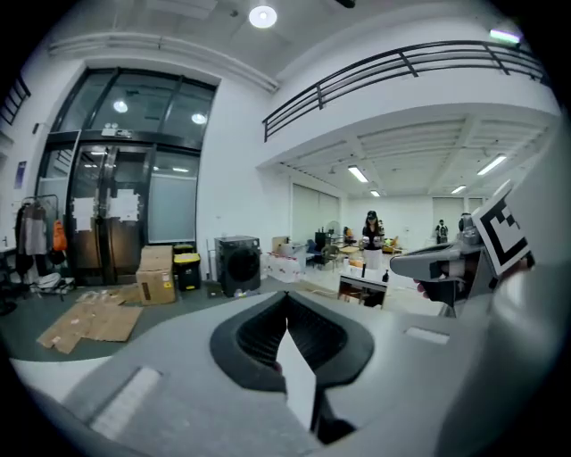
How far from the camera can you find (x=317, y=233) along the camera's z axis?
436.6 centimetres

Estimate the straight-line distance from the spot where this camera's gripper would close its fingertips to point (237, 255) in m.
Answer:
1.865

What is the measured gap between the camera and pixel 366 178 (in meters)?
2.977

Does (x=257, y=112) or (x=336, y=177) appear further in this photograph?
(x=336, y=177)

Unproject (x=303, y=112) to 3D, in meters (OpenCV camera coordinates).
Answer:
(0.373, -2.115, 2.029)

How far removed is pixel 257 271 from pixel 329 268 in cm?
261.4

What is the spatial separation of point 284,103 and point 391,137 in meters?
2.184

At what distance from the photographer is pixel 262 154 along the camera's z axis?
263.6 centimetres

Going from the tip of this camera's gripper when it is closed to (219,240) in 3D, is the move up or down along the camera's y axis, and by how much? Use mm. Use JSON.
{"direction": "down", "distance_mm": 152}

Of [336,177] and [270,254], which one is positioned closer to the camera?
[270,254]

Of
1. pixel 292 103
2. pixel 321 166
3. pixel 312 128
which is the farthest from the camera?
pixel 321 166

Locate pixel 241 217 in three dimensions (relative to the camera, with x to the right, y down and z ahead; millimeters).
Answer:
(-873, -186, 2701)

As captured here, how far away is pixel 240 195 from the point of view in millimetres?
2662

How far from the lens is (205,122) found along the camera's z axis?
2241 mm

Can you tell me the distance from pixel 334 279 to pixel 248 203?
8.659 ft

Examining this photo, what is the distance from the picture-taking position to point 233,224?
2.585 m

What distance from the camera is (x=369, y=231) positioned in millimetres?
2100

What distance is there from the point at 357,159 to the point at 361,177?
46.8 centimetres

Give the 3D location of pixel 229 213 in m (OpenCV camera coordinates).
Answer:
(-1.058, -0.247, 2.531)

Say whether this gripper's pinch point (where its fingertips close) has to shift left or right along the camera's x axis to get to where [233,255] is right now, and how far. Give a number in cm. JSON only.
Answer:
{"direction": "left", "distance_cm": 70.4}

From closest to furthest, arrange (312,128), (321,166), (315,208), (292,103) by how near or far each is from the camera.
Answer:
(312,128) < (292,103) < (321,166) < (315,208)

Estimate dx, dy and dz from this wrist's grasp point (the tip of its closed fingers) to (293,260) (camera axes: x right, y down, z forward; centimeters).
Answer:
(17.6, 60.9, 246.0)

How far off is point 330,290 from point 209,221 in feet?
8.312

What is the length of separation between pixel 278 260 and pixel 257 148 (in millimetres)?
2525

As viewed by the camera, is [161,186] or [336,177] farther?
[336,177]

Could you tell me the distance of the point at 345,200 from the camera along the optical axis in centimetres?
628.0

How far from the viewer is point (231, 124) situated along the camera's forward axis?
2.374 metres
